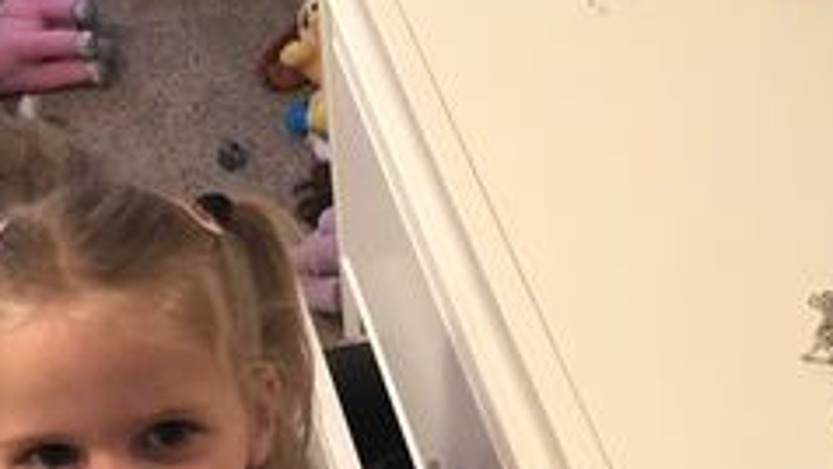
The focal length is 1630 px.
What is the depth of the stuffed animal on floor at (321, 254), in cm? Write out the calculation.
Opposite edges: (323, 210), (333, 316)
Actual span ~ 11.8 cm
Span in the image = sqrt((333 - 323)**2 + (316 - 210)**2) = 106 px
Depth = focal length * actual span / span in the image = 1630 * 11.8 / 106 = 181.5 cm
